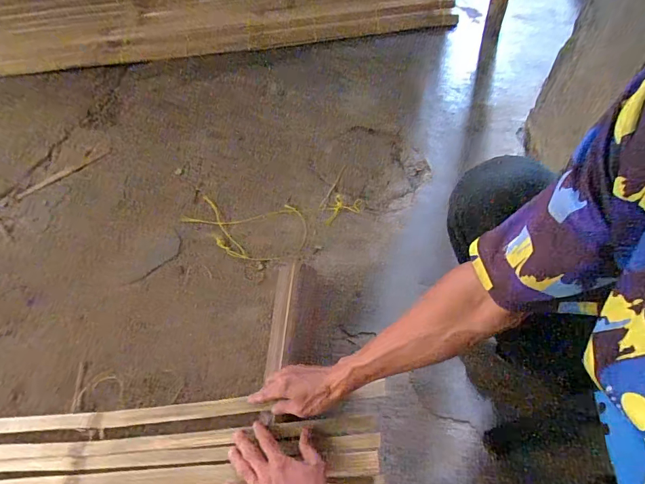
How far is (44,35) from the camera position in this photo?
3.569 ft

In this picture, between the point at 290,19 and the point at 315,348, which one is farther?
the point at 290,19

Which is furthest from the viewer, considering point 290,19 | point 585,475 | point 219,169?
point 290,19

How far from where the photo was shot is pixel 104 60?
3.743 feet

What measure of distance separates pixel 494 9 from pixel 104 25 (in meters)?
1.082

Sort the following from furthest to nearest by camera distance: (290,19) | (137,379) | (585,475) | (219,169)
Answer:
(290,19), (219,169), (137,379), (585,475)

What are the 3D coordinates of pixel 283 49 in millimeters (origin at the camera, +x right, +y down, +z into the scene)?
(-100, -492, 997)

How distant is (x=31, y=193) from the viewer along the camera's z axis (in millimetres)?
848

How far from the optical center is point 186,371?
2.088ft

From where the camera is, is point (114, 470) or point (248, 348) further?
point (248, 348)

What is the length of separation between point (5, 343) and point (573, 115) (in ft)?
3.523

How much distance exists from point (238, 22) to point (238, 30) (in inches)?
1.37

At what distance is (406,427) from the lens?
579 mm

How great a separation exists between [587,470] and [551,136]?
1.832ft

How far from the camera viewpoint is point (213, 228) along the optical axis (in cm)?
77.0

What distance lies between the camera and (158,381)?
62.9 centimetres

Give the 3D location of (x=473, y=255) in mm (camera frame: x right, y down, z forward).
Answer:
(138, 13, 356)

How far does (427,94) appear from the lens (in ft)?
2.961

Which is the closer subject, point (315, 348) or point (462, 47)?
point (315, 348)

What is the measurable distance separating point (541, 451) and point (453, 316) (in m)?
0.308

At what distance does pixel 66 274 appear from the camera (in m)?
0.750

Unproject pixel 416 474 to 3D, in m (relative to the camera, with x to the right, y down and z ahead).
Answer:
(0.132, 0.327, 0.546)

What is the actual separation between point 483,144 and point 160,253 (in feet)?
2.333
